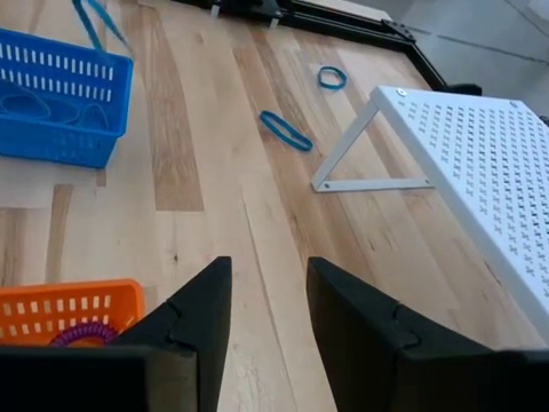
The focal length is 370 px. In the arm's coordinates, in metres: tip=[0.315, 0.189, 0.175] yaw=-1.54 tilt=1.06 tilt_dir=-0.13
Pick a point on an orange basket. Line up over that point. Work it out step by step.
Orange basket: pixel (14, 315)
Where the gripper would land: (170, 405)
Error right in the picture ≈ -0.104 m
Error up in the picture ≈ 0.034 m
Picture right, in the arm's axes = (cos(yaw), sin(yaw)) = (cos(-1.54), sin(-1.54)) = (0.031, -1.000)
Picture up, in the arm's axes = (-sin(yaw), cos(yaw)) = (1.000, 0.031)
Move = error right × picture right + error up × picture up = -0.104 × (0.031, -1.000) + 0.034 × (1.000, 0.031) = (0.031, 0.105) m
New position = tip + move = (0.315, 0.189) + (0.031, 0.105) = (0.346, 0.294) m
Length of the move = √(0.031² + 0.105²) = 0.109 m
Lined up to begin with (within 0.02 m)? 0.109 ≥ 0.02, so no
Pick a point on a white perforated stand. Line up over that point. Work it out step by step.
White perforated stand: pixel (517, 187)
Where the gripper would land: (170, 405)
Error right in the picture ≈ 0.241 m
Error up in the picture ≈ 0.147 m
Picture right, in the arm's axes = (cos(yaw), sin(yaw)) = (cos(-1.54), sin(-1.54)) = (0.031, -1.000)
Picture up, in the arm's axes = (-sin(yaw), cos(yaw)) = (1.000, 0.031)
Move = error right × picture right + error up × picture up = 0.241 × (0.031, -1.000) + 0.147 × (1.000, 0.031) = (0.154, -0.236) m
New position = tip + move = (0.315, 0.189) + (0.154, -0.236) = (0.469, -0.047) m
Length of the move = √(0.154² + (-0.236)²) = 0.282 m
Lined up to begin with (within 0.02 m)? 0.282 ≥ 0.02, so no
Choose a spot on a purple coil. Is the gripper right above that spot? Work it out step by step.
Purple coil: pixel (90, 330)
Where the gripper would land: (170, 405)
Error right in the picture ≈ -0.060 m
Error up in the picture ≈ 0.036 m
Picture right, in the arm's axes = (cos(yaw), sin(yaw)) = (cos(-1.54), sin(-1.54)) = (0.031, -1.000)
Picture up, in the arm's axes = (-sin(yaw), cos(yaw)) = (1.000, 0.031)
Move = error right × picture right + error up × picture up = -0.060 × (0.031, -1.000) + 0.036 × (1.000, 0.031) = (0.034, 0.061) m
New position = tip + move = (0.315, 0.189) + (0.034, 0.061) = (0.349, 0.250) m
Length of the move = √(0.034² + 0.061²) = 0.070 m
Lined up (within 0.02 m)? 0.070 ≥ 0.02, so no
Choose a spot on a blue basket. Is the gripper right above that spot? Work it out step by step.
Blue basket: pixel (80, 76)
Where the gripper would land: (170, 405)
Error right in the picture ≈ -0.129 m
Error up in the picture ≈ 0.281 m
Picture right, in the arm's axes = (cos(yaw), sin(yaw)) = (cos(-1.54), sin(-1.54)) = (0.031, -1.000)
Picture up, in the arm's axes = (-sin(yaw), cos(yaw)) = (1.000, 0.031)
Move = error right × picture right + error up × picture up = -0.129 × (0.031, -1.000) + 0.281 × (1.000, 0.031) = (0.277, 0.138) m
New position = tip + move = (0.315, 0.189) + (0.277, 0.138) = (0.592, 0.327) m
Length of the move = √(0.277² + 0.138²) = 0.309 m
Lined up (within 0.02 m)? 0.309 ≥ 0.02, so no
